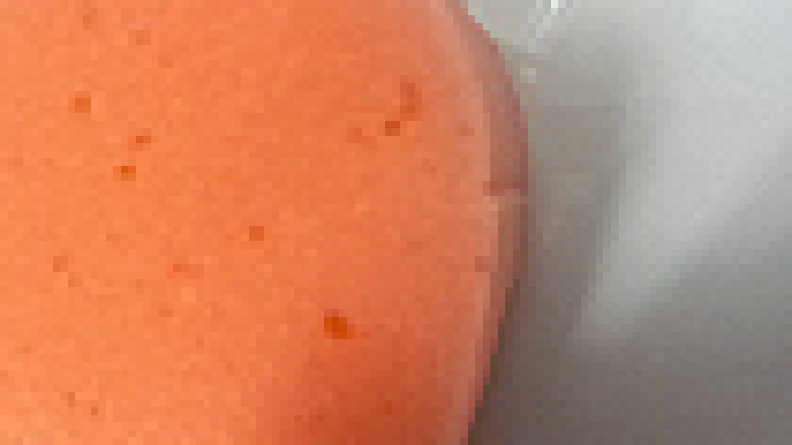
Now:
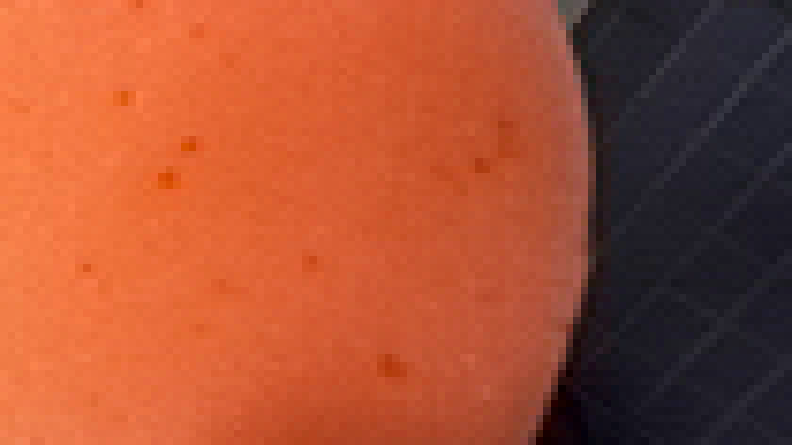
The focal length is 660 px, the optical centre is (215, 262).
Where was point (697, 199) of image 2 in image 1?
out of view
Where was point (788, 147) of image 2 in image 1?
out of view
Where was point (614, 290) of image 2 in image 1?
out of view
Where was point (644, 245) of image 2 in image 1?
out of view
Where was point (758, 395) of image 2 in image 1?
out of view
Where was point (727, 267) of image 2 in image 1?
out of view
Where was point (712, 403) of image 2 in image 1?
out of view
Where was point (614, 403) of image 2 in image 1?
out of view
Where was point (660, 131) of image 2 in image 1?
out of view
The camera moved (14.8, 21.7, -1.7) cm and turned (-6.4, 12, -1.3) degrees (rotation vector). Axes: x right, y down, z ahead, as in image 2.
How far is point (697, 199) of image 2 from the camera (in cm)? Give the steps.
In image 1: out of view, so can't triangulate
Depth ~ 51.8 cm
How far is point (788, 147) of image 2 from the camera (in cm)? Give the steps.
In image 1: out of view, so can't triangulate
Depth ~ 49.4 cm
